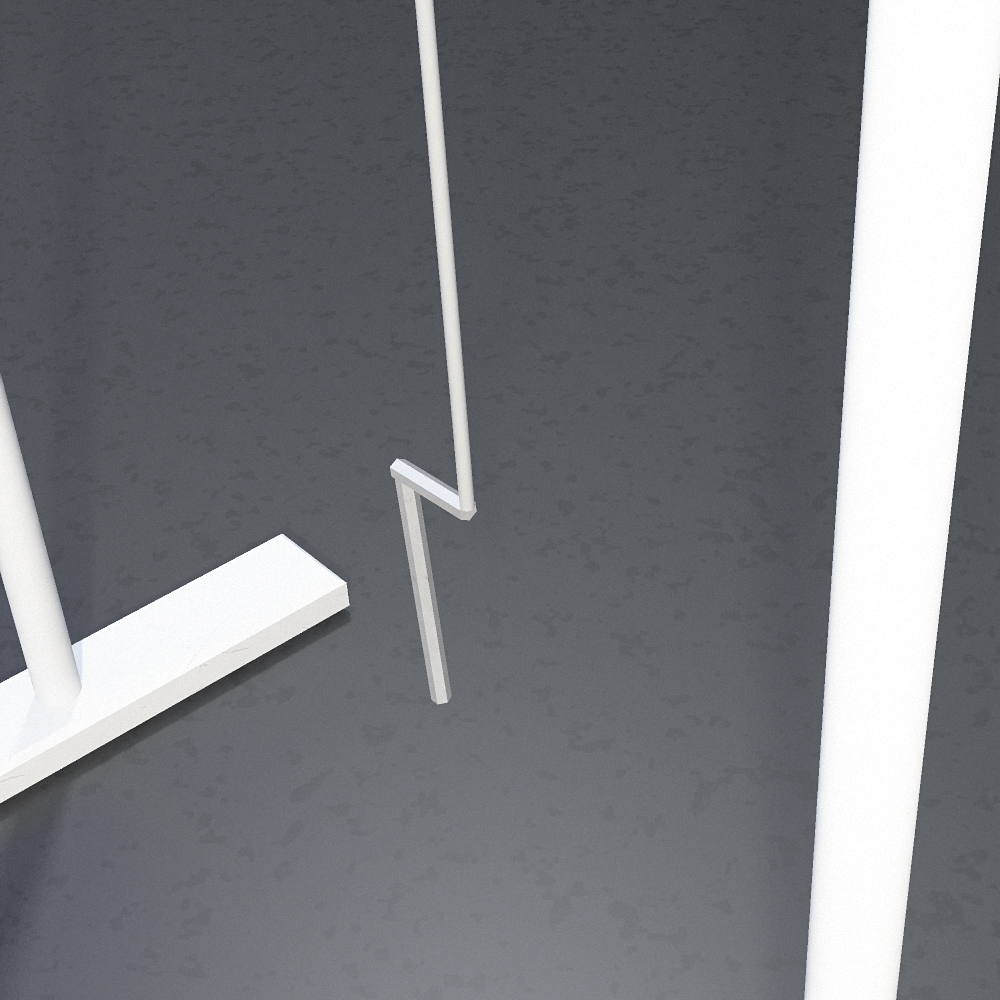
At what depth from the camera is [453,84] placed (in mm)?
779

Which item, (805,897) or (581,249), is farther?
(581,249)

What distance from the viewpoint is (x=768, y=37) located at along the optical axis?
2.621 feet

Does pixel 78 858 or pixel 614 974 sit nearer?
pixel 614 974

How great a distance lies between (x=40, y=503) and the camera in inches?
22.00

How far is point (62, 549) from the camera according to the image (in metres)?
0.540

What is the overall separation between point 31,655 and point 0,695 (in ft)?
0.070

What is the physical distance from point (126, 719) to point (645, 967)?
0.491ft

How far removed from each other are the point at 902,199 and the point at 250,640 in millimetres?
344

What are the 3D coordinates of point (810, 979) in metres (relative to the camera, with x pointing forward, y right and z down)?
(0.239, 0.040, 0.061)

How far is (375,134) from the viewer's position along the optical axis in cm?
74.6

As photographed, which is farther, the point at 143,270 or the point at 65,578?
the point at 143,270

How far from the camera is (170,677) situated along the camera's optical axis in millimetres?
477

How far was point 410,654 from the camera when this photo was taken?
0.495 m

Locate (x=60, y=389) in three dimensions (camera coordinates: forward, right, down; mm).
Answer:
(609, -144, -36)

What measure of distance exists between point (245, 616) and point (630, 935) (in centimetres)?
14.0

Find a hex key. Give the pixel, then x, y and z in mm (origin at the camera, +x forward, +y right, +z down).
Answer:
(420, 563), at (284, -12, 10)

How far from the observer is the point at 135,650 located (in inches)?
19.07
